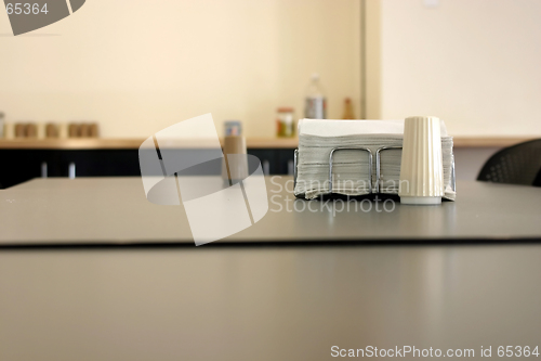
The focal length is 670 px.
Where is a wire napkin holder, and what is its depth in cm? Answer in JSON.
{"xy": [369, 167], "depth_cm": 76.0}
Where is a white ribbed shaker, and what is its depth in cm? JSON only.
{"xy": [421, 162], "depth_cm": 71.9}
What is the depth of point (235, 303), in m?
0.510
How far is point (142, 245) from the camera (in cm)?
55.0
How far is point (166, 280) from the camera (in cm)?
51.9
